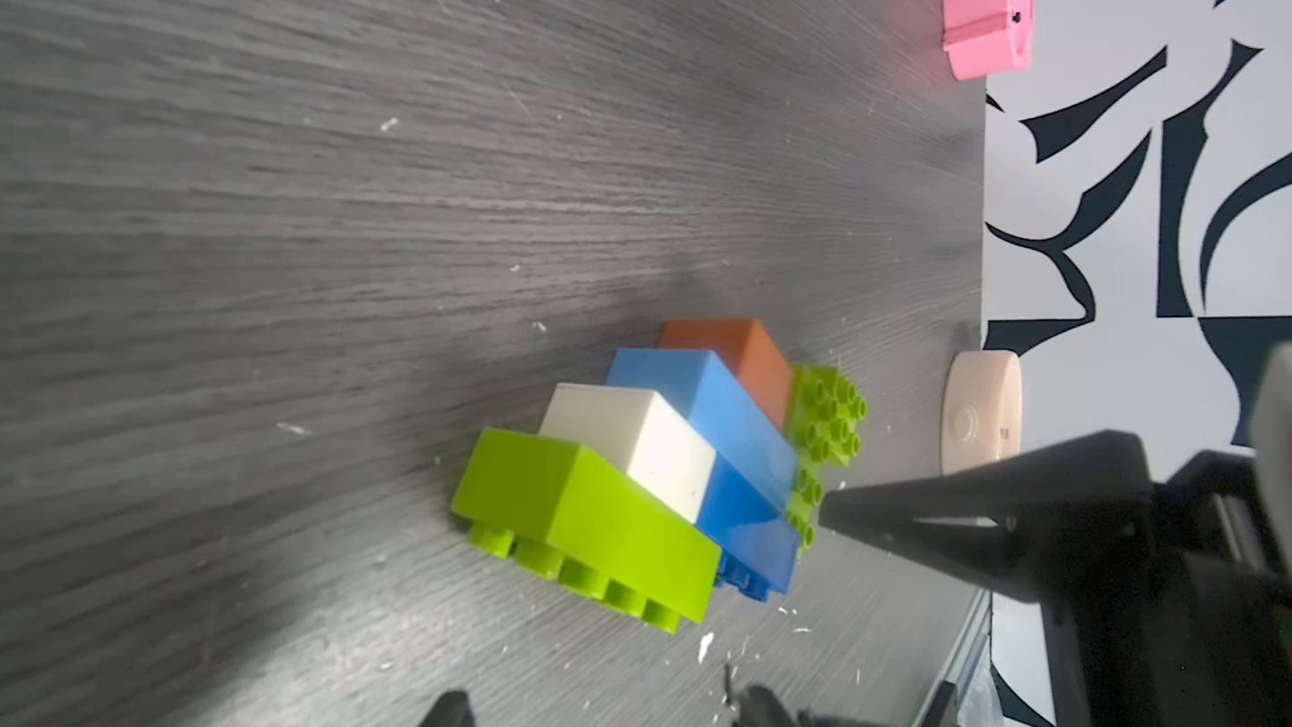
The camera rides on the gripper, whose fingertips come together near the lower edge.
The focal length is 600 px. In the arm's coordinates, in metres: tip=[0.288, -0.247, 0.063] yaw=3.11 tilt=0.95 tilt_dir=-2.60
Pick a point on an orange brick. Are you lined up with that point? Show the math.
Orange brick: at (735, 338)
Going straight down, the gripper lands at: (426, 642)
Offset right in the image ≈ 0.076 m
Offset up in the image ≈ 0.062 m
Image right, in the arm's axes = (cos(yaw), sin(yaw)) = (cos(3.11), sin(3.11)) = (-1.000, 0.032)
Image up, in the arm's axes = (-sin(yaw), cos(yaw)) = (-0.032, -1.000)
Move = offset right × image right + offset up × image up = 0.076 × (-1.000, 0.032) + 0.062 × (-0.032, -1.000) = (-0.078, -0.060) m
Target = tip + move = (0.288, -0.247) + (-0.078, -0.060) = (0.210, -0.307) m
Length of the move = √((-0.078)² + (-0.060)²) = 0.098 m
Lined up (within 0.02 m)? 0.098 ≥ 0.02, so no
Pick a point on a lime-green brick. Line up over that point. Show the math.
Lime-green brick: at (557, 512)
Going straight down, the gripper lands at: (426, 642)
Offset right in the image ≈ 0.004 m
Offset up in the image ≈ 0.030 m
Image right, in the arm's axes = (cos(yaw), sin(yaw)) = (cos(3.11), sin(3.11)) = (-1.000, 0.032)
Image up, in the arm's axes = (-sin(yaw), cos(yaw)) = (-0.032, -1.000)
Move = offset right × image right + offset up × image up = 0.004 × (-1.000, 0.032) + 0.030 × (-0.032, -1.000) = (-0.005, -0.030) m
Target = tip + move = (0.288, -0.247) + (-0.005, -0.030) = (0.283, -0.277) m
Length of the move = √((-0.005)² + (-0.030)²) = 0.030 m
Lined up before the move (within 0.02 m)? 0.030 ≥ 0.02, so no
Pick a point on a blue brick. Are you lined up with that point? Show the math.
Blue brick: at (694, 379)
Going straight down, the gripper lands at: (426, 642)
Offset right in the image ≈ 0.048 m
Offset up in the image ≈ 0.053 m
Image right, in the arm's axes = (cos(yaw), sin(yaw)) = (cos(3.11), sin(3.11)) = (-1.000, 0.032)
Image up, in the arm's axes = (-sin(yaw), cos(yaw)) = (-0.032, -1.000)
Move = offset right × image right + offset up × image up = 0.048 × (-1.000, 0.032) + 0.053 × (-0.032, -1.000) = (-0.050, -0.051) m
Target = tip + move = (0.288, -0.247) + (-0.050, -0.051) = (0.238, -0.298) m
Length of the move = √((-0.050)² + (-0.051)²) = 0.071 m
Lined up (within 0.02 m)? 0.071 ≥ 0.02, so no
